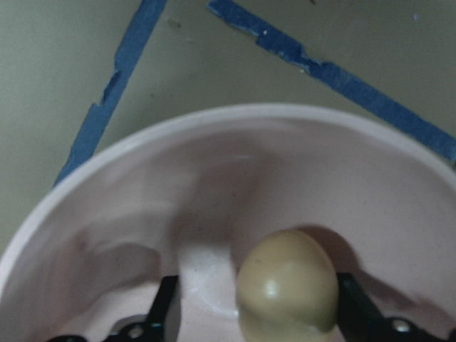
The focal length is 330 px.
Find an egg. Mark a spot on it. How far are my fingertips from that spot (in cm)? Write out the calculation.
Where the fingertips would meet: at (255, 290), depth: about 16.0 cm
Egg: at (287, 290), depth: about 13.8 cm
Ahead = object depth - fingertip depth = 13.8 - 16.0 = -2.2 cm
Right of the fingertips: about 1.2 cm
Down from the fingertips: about -0.8 cm
Distance = sqrt(ahead^2 + right^2 + down^2) = sqrt((-2.2)^2 + 1.2^2 + (-0.8)^2) = 2.6 cm
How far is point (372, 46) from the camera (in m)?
0.144
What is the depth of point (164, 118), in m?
0.148
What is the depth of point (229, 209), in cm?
16.0
